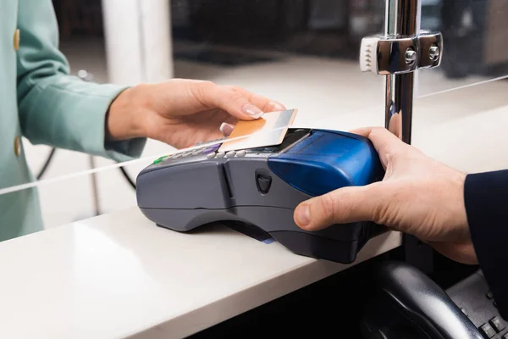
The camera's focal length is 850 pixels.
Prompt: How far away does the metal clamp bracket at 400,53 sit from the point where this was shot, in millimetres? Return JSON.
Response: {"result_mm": 734}

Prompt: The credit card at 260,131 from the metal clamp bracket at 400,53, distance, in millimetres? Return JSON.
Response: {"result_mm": 146}

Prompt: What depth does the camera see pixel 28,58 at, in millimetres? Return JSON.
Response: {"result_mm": 878}

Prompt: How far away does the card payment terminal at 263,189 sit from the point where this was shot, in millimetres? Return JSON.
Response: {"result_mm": 644}

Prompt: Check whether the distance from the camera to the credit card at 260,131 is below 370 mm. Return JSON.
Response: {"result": false}

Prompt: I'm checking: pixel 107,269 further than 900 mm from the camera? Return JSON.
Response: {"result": false}

